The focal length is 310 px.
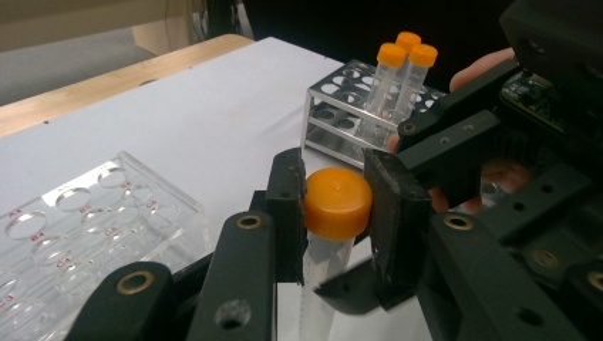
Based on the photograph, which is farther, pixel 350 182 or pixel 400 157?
pixel 400 157

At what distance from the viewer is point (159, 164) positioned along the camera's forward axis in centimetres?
30.6

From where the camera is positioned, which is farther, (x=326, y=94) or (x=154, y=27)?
(x=154, y=27)

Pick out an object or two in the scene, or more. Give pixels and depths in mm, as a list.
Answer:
- orange cap [339,203]: 93 mm

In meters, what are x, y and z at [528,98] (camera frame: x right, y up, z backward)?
(0.084, 0.027, -0.114)

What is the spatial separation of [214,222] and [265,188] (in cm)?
6.0

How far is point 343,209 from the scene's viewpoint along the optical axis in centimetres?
9.1

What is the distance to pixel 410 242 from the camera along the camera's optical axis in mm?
79

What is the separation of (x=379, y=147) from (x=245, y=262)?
257 mm

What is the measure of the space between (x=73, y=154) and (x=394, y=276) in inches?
13.21

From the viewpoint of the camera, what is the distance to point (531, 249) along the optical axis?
8.9 centimetres

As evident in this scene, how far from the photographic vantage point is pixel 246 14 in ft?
4.787

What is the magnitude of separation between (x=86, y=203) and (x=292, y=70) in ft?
1.248

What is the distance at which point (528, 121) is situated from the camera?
0.112m

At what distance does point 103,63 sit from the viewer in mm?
1896

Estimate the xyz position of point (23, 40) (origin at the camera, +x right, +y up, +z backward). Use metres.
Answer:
(-1.092, 0.512, -1.206)

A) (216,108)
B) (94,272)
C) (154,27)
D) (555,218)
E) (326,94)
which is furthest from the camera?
(154,27)

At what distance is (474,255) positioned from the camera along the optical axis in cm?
6.1
